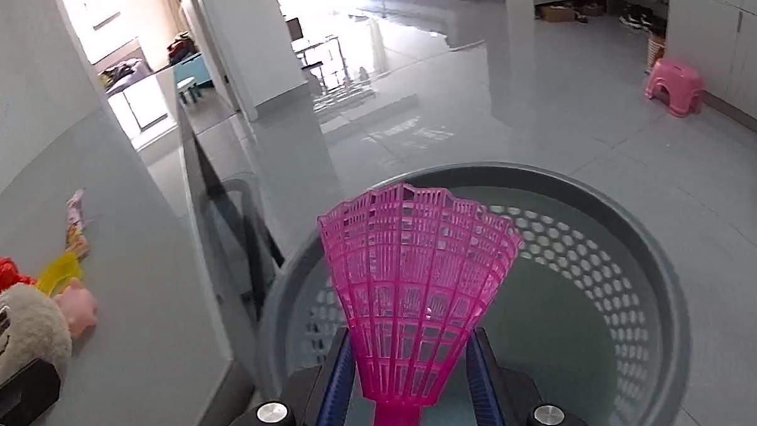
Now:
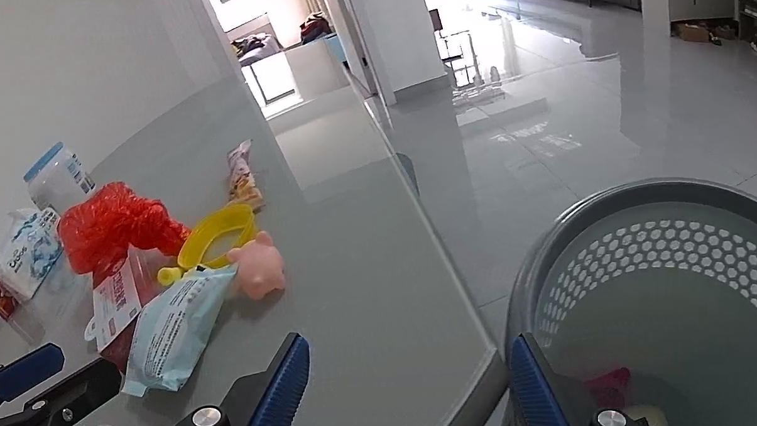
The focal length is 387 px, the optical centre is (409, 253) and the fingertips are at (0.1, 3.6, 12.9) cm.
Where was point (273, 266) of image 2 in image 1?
[84, 307]
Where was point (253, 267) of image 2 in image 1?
[69, 311]
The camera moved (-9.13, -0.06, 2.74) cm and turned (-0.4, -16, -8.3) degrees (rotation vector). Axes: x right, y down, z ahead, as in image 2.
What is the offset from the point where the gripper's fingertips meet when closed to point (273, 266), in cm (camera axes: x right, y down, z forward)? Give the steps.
Same point in image 1: (84, 307)
Lens distortion: too large to triangulate
Depth ≈ 24.3 cm
Right of the camera ≈ -8.9 cm
Down from the camera ≈ 0.9 cm
Offset = (right, down, depth) − fingertips = (-8.9, 0.9, 24.3) − (0.1, 3.6, 12.9) = (-9.0, -2.7, 11.4) cm
Between the fingers? no
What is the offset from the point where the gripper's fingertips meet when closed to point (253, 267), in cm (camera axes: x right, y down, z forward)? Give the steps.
Same point in image 1: (69, 311)
Lens distortion: too large to triangulate
Depth ≈ 23.8 cm
Right of the camera ≈ -10.2 cm
Down from the camera ≈ 1.0 cm
Offset = (right, down, depth) − fingertips = (-10.2, 1.0, 23.8) − (0.1, 3.6, 12.9) = (-10.3, -2.6, 10.9) cm
Between the fingers? no
